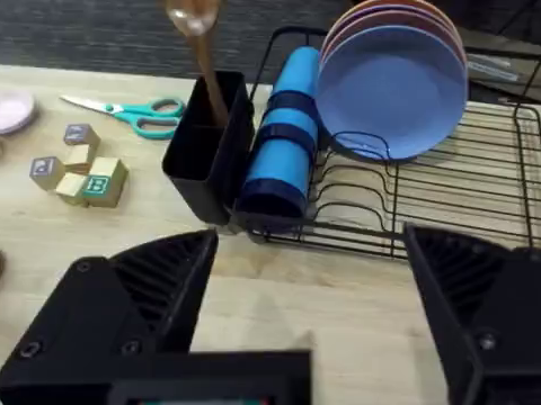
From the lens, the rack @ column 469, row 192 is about 51.5 centimetres away.
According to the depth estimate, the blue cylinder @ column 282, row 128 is 47.7 centimetres from the camera.
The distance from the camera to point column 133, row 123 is 60.9 centimetres.
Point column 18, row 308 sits 49.0 centimetres from the camera.
